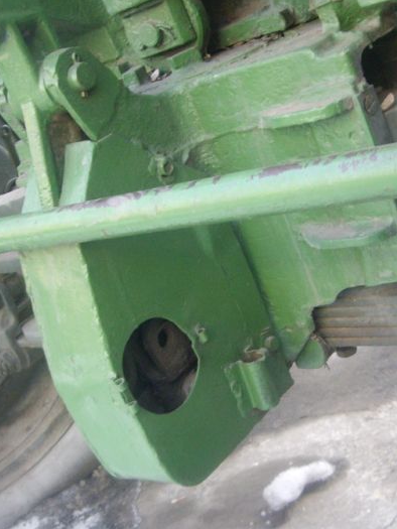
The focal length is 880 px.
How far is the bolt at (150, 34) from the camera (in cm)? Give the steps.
Opposite edges: (147, 22), (147, 49)
Actual size ≈ 3.1 cm
Apparent size = 49 − 22 = 27 px
Depth = focal length × actual size ÷ apparent size = 880 × 3.1 ÷ 27 = 101.0 cm
